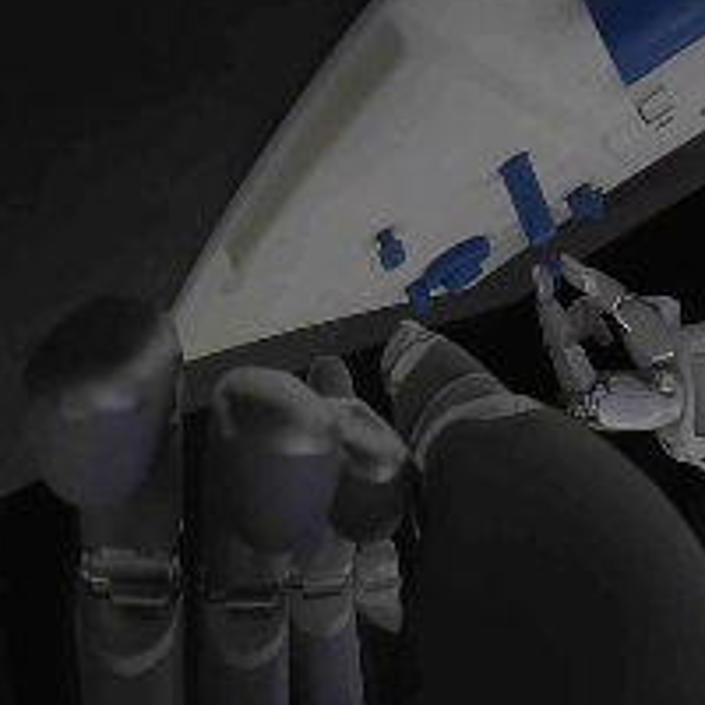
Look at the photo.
Depth-wise, the point at 241,241 or the point at 519,185: which comes first?
Answer: the point at 241,241
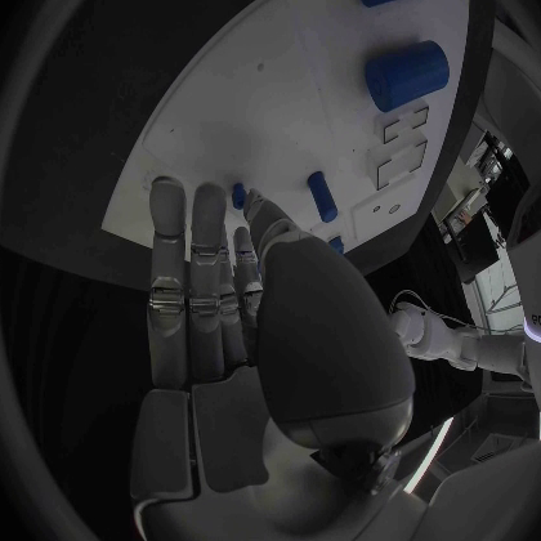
Depth-wise, the point at 423,286 or the point at 419,183: which comes first?
Answer: the point at 419,183
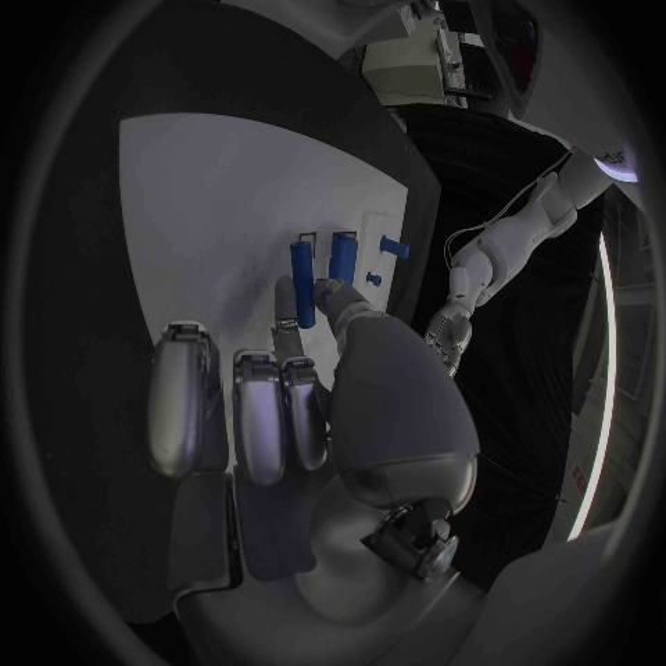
Depth-wise, the block at 343,255 or the point at 267,215: which comes first?
Answer: the point at 267,215
